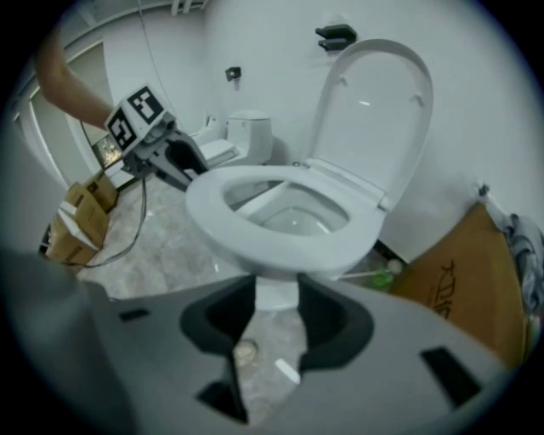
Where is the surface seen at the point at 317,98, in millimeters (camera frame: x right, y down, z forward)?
(234, -660, 559)

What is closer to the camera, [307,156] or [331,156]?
[331,156]

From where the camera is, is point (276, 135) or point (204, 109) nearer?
point (276, 135)

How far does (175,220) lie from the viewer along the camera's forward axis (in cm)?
95.2

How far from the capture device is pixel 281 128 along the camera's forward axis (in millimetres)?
905

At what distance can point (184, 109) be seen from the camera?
4.634ft

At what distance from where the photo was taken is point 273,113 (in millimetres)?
882

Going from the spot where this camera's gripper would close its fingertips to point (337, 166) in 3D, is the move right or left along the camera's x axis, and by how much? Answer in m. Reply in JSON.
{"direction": "right", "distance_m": 0.248}

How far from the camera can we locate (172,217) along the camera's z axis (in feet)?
3.209

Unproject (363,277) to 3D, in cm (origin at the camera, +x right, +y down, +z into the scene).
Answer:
(51.2, 37.2, 62.3)

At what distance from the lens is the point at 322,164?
47.8 cm

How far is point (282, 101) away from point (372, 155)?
2.593ft

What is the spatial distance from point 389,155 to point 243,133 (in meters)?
0.838

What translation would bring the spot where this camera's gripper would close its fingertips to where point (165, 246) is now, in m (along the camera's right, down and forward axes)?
(-0.831, 0.193, 0.669)

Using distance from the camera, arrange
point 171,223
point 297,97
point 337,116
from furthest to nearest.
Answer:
1. point 171,223
2. point 297,97
3. point 337,116

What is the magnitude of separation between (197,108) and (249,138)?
1.815 m

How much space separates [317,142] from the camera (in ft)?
1.565

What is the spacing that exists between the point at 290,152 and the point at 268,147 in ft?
0.667

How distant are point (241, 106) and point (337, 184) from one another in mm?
1423

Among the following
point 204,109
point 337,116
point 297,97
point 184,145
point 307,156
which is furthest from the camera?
point 204,109

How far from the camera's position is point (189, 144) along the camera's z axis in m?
0.204

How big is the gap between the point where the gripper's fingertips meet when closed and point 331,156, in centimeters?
50.7

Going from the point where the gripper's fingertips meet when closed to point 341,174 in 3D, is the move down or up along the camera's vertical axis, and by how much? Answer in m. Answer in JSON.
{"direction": "up", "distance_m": 0.199}

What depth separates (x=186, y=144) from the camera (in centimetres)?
20.0

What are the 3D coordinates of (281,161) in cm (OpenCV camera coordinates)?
(5.0, -47.6, 109.1)

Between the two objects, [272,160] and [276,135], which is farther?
[272,160]

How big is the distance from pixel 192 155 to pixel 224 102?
76.18 inches
